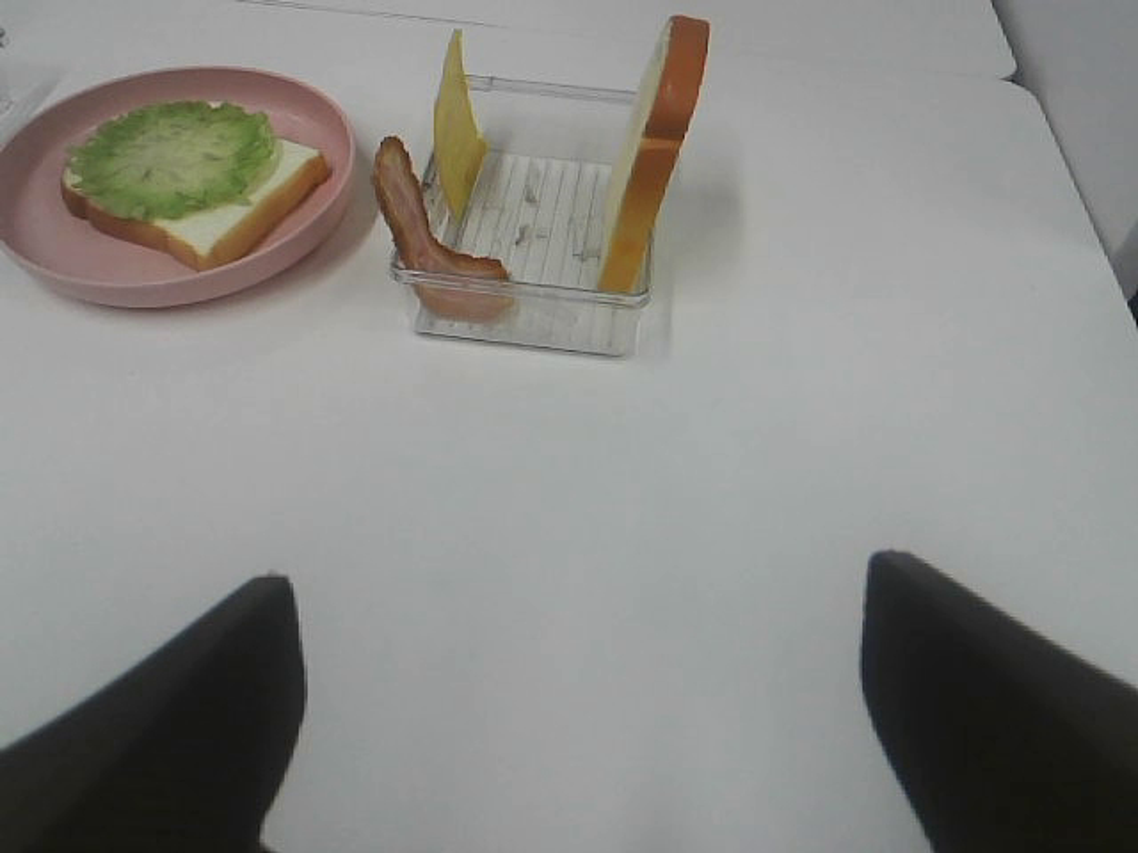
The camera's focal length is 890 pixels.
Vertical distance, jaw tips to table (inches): 9.3
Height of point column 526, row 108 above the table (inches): 1.3
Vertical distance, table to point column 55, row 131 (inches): 0.8
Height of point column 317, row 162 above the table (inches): 0.8
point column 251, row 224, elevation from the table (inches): 0.7
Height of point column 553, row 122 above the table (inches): 1.0
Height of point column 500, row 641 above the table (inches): 0.0
